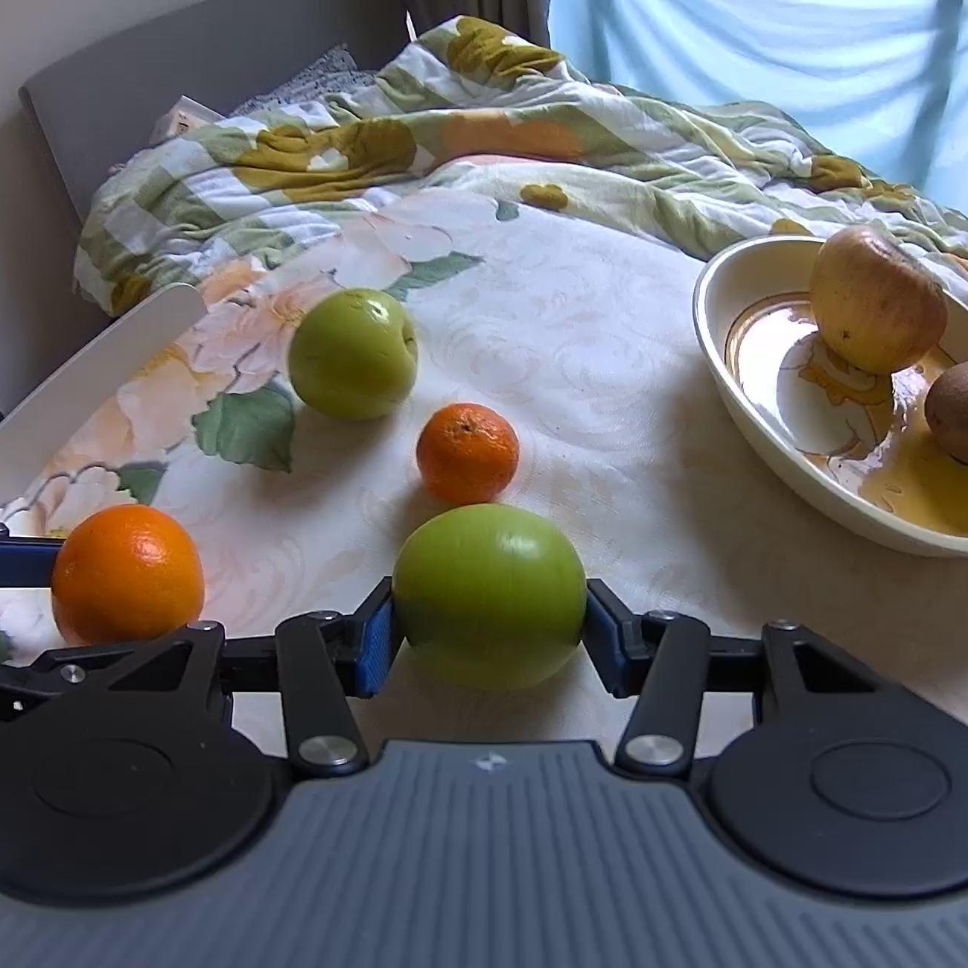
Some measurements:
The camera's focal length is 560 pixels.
As the crow flies, the kiwi located at (x=963, y=404) to the green apple located at (x=491, y=593) is 207 mm.
To grasp the green apple located at (x=491, y=593), the gripper must open about 42 mm.
Looking through the camera, the kiwi located at (x=963, y=404) is about 164 mm away.
The camera sees the green apple located at (x=491, y=593) at a depth of 111 mm.
